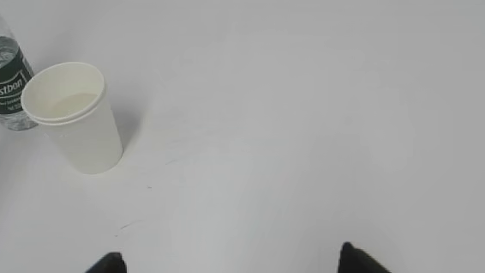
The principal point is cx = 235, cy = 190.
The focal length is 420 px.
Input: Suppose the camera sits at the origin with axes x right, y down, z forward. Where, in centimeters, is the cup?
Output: (-16.1, -8.6, 39.5)
